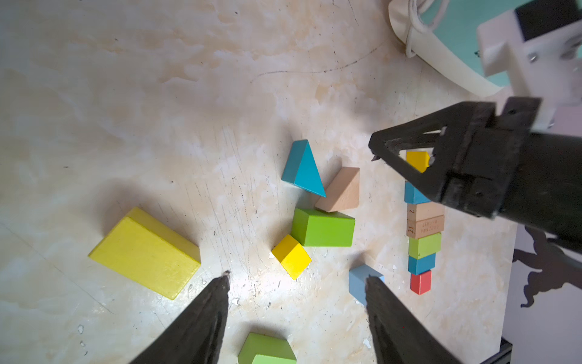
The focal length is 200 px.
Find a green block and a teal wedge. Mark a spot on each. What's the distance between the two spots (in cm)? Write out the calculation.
Green block: pixel (322, 226), depth ≈ 19.9 cm
Teal wedge: pixel (302, 170), depth ≈ 18.5 cm
Gap in the image plane ≈ 5.5 cm
Depth gap = 19.9 - 18.5 = 1.4 cm
Total distance = sqrt(gap in the image plane^2 + depth gap^2) = sqrt(5.5^2 + 1.4^2) = 5.7 cm
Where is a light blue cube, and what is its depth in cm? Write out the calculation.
Pixel: (359, 281)
Edges: (352, 295), (372, 268)
Apparent size = sqrt((372 - 352)^2 + (295 - 268)^2) = 34 px
Actual size ≈ 4.0 cm
Distance = focal length * actual size / apparent size = 200 * 4.0 / 34 = 23.5 cm
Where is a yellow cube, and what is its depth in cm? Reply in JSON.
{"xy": [291, 257], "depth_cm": 19.0}
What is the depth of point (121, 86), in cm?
14.5
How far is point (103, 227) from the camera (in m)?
0.15
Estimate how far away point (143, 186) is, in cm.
15.5
